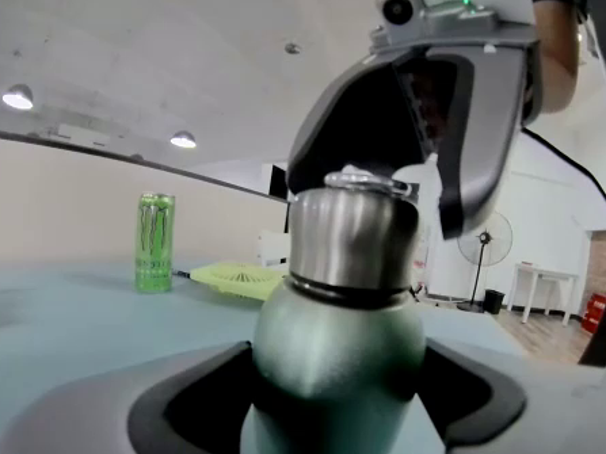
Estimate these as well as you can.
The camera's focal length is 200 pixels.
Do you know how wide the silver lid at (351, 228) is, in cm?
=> 5.3cm
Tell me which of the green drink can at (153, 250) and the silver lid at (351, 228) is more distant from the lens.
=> The green drink can
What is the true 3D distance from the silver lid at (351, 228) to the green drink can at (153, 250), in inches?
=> 12.5in
